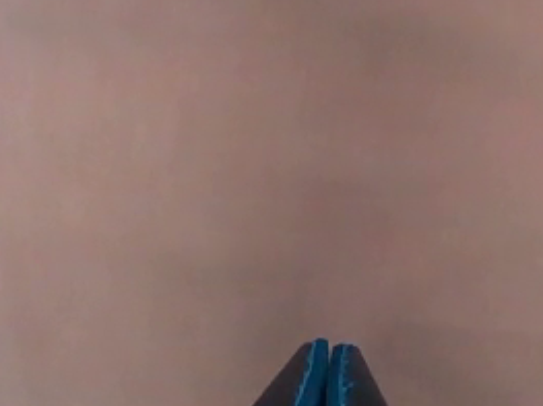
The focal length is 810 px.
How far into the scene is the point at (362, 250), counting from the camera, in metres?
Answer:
0.155 m.
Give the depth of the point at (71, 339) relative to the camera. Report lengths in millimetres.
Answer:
173 mm.
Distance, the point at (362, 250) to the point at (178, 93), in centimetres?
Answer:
4.6 cm.
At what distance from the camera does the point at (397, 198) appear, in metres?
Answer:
0.152 m.
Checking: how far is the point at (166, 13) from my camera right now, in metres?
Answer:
0.155 m.
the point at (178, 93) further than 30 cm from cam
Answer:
No.
